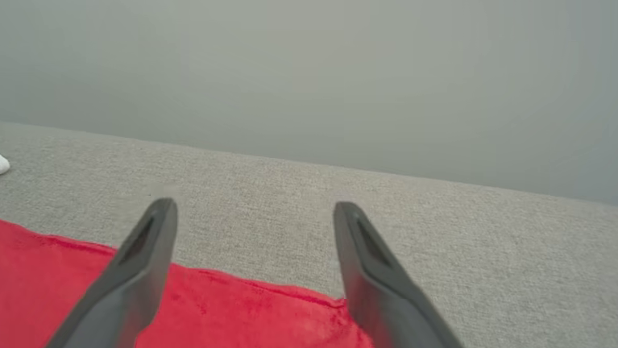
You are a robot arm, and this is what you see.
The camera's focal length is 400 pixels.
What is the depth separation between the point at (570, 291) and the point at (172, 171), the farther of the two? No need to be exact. Approx. 5cm.
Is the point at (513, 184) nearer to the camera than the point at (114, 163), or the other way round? The point at (114, 163).
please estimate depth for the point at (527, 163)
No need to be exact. Approx. 53cm.
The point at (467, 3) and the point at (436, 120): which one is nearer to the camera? The point at (467, 3).
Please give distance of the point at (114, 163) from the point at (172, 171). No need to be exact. Approx. 5cm.
